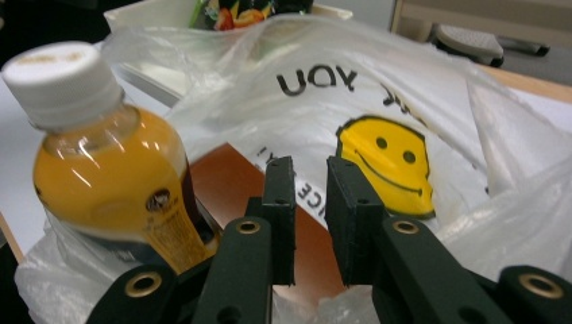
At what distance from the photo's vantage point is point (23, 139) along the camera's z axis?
0.338 m

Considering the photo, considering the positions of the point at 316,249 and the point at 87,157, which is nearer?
the point at 87,157

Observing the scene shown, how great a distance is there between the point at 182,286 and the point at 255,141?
0.234 metres

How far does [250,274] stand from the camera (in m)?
0.056

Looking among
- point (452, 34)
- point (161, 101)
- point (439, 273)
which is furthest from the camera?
point (452, 34)

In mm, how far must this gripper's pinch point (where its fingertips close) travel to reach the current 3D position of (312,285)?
71

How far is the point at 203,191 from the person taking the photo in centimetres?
20.3

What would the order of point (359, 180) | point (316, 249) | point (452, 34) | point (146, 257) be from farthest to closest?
point (452, 34) → point (316, 249) → point (146, 257) → point (359, 180)

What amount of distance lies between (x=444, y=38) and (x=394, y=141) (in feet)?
5.954

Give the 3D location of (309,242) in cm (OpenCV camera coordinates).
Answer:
(1.4, 4.7, 17.0)

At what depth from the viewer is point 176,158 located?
0.129 metres

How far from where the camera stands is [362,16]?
149.4cm

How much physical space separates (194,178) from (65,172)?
0.361 ft

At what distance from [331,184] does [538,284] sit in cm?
5.7

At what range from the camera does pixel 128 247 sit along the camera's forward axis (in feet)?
0.419

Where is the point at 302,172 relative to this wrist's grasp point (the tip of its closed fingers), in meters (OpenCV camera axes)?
(0.008, 0.003, 0.168)

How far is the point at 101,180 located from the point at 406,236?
3.98 inches

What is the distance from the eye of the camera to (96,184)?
0.104 m

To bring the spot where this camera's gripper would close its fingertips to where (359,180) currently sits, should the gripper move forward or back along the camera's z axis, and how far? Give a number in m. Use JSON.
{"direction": "back", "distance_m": 0.023}

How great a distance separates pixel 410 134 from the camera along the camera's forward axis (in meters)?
0.237

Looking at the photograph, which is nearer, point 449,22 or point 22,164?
point 22,164

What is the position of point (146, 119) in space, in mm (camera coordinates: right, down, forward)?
(-60, -18, 126)

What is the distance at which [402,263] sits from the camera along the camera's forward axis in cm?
6.0

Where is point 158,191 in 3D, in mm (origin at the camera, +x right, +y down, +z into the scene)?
(-52, 12, 120)

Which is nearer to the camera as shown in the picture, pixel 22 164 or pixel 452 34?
pixel 22 164

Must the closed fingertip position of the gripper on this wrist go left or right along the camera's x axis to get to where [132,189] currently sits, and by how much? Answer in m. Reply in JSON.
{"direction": "left", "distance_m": 0.066}

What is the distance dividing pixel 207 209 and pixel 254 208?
0.380ft
